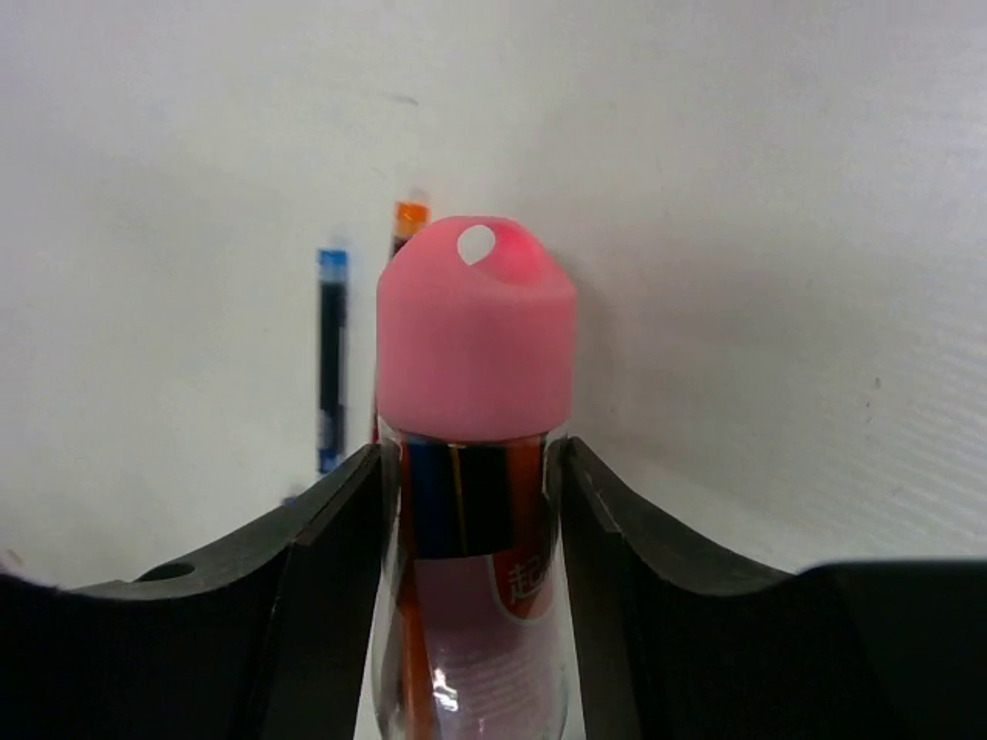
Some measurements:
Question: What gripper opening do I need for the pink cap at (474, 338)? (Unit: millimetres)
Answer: The pink cap at (474, 338): about 39 mm.

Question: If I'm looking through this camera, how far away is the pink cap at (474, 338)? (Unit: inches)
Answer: The pink cap at (474, 338) sits about 4.4 in away.

